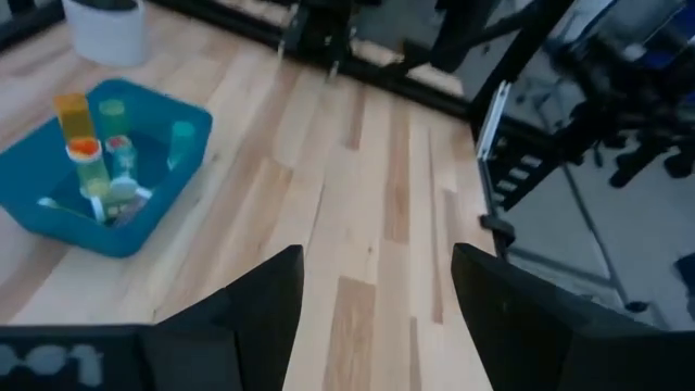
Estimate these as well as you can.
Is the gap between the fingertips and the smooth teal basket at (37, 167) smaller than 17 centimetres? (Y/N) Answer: N
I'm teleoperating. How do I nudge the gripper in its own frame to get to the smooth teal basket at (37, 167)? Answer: left 31.1 centimetres, down 3.0 centimetres, forward 22.6 centimetres
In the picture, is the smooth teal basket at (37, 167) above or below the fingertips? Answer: above
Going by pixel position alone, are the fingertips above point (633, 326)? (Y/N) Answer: Y
